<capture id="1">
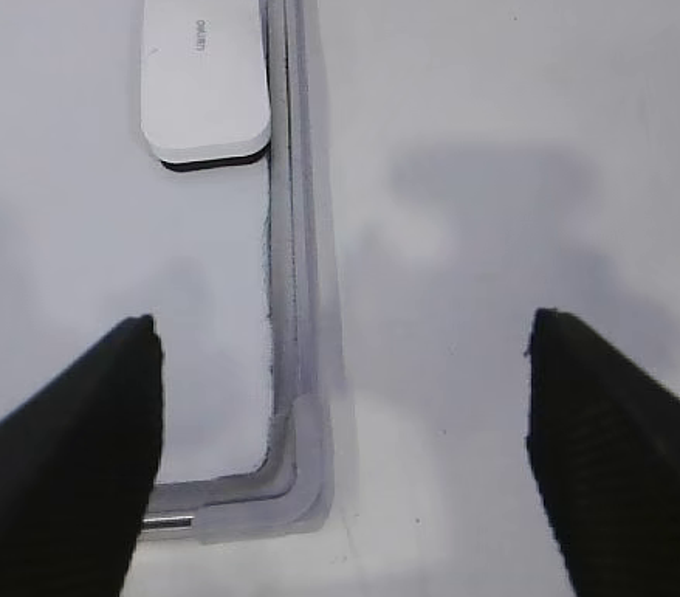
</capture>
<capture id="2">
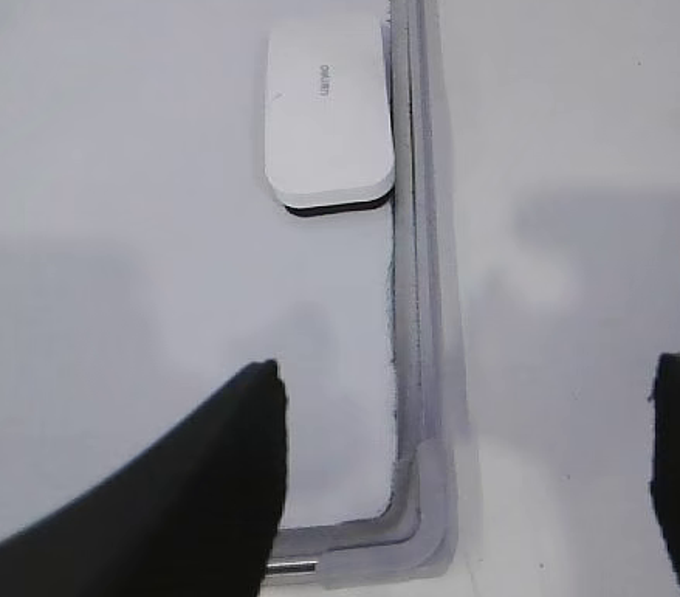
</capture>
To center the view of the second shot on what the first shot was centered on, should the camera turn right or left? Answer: Right.
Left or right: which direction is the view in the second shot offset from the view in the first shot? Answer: Left.
